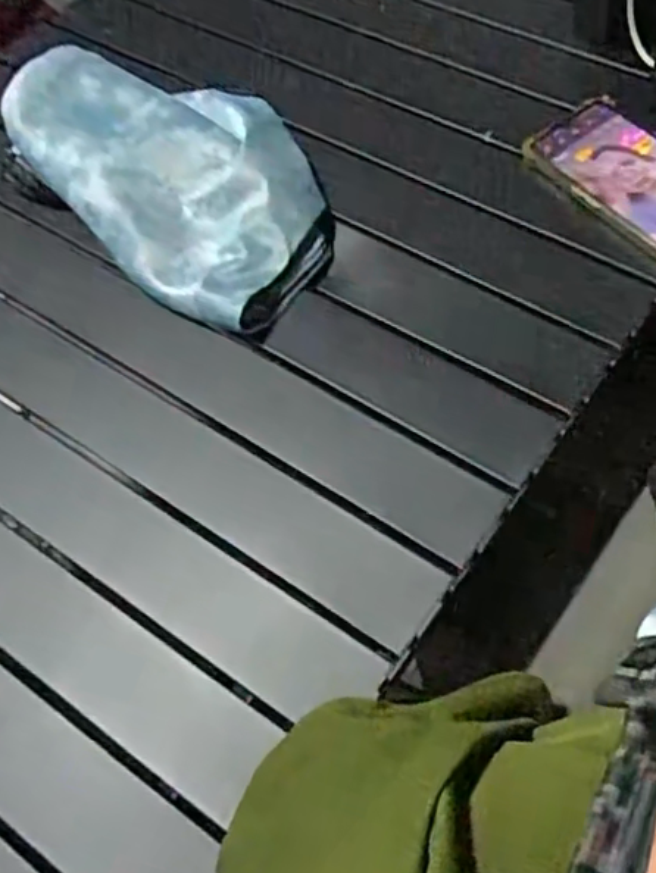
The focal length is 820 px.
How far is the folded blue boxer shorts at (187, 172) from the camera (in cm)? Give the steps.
Edges: (46, 50), (304, 288)
Actual size ≈ 24.6 cm
Size in the image = √((304 - 46)² + (288 - 50)²) = 351 px
Distance from the camera = focal length · actual size / size in the image = 820 · 24.6 / 351 = 57.5 cm
